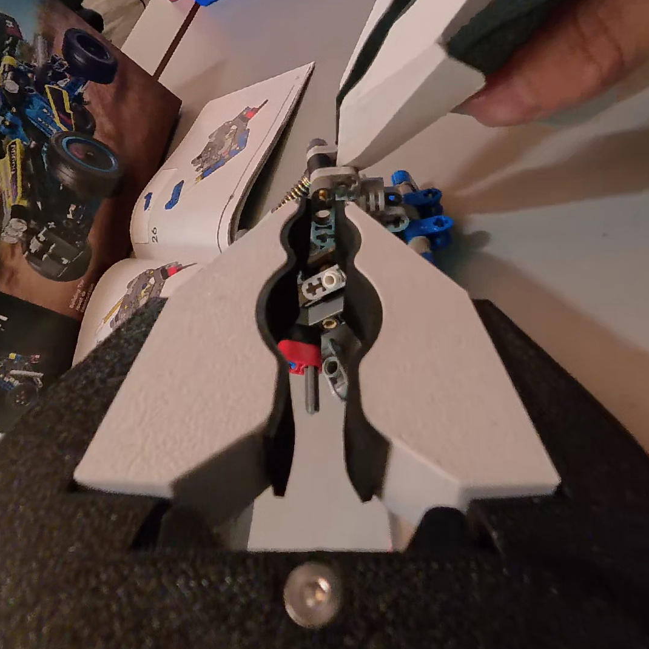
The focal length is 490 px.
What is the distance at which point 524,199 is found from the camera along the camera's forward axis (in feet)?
0.524

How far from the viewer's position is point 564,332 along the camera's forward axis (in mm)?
139

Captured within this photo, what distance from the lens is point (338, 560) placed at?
57 mm

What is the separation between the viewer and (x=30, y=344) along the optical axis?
0.276 metres

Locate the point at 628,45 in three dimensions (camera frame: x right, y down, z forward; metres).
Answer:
(0.056, -0.052, 0.085)

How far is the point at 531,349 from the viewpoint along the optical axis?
0.287ft

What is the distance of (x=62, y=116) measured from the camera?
0.288 m

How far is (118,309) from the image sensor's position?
0.267m

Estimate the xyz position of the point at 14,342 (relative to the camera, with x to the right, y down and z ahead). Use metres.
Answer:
(-0.171, 0.008, 0.271)

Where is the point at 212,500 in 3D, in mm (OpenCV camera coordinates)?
(-15, 23, 71)

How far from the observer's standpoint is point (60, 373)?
291 mm

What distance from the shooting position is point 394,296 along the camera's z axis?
98 millimetres
